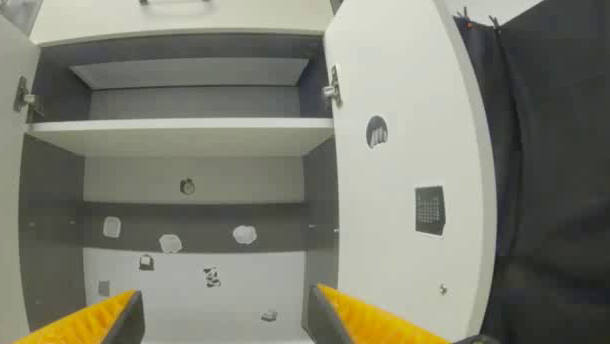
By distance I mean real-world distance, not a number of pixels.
What's the as-the-crow-flies distance from the spot at (314, 175) to the spot at (248, 36)? Answer in a sentence. -> It comes to 317mm.
So which is further, the spot at (41, 111) or the spot at (204, 107)? Answer in a sentence. -> The spot at (204, 107) is deeper.
Could you work out the distance between the spot at (443, 68) and the spot at (158, 280)? Tell me briefly. -> Around 678mm.
Where along the depth axis is the spot at (158, 280), counting from the camera? Tell me briefly. -> Approximately 612mm.
What's the z-distance of the spot at (443, 68) from the camera? Answer in a sentence. -> That's 211mm.
What depth does the camera see the spot at (314, 175) at? Tell me briefly. -> Roughly 626mm.
How far is the spot at (106, 49) from where the picture was taken? Tell me briefly. -> Depth: 412mm.
what is distance of the spot at (248, 36) to the camera
Tell me briefly. -> Approximately 441mm.
